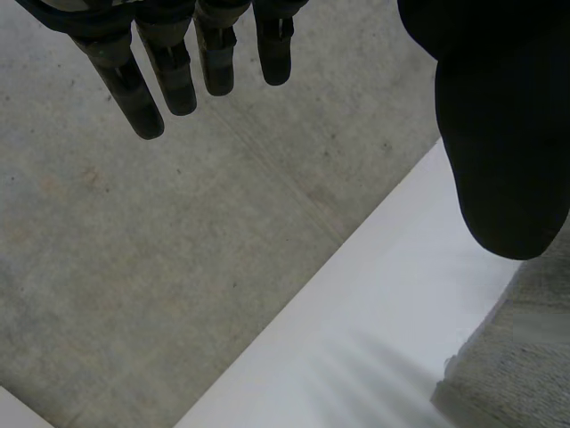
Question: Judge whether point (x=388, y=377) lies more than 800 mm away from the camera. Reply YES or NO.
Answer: NO

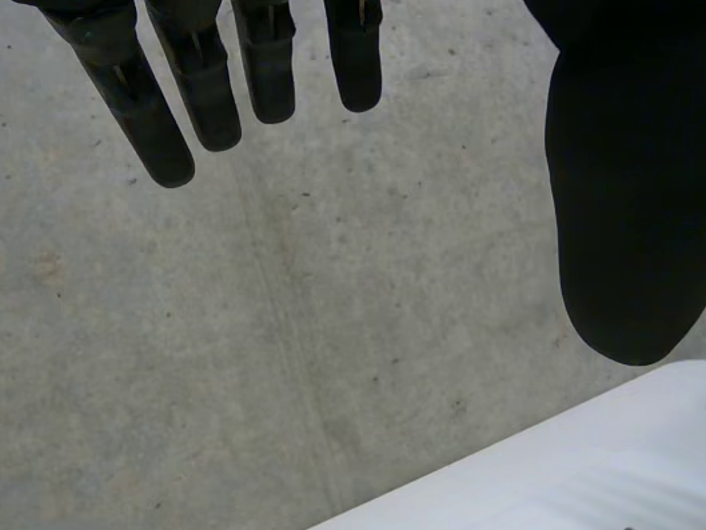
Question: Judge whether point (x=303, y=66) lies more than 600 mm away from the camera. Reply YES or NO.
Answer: YES

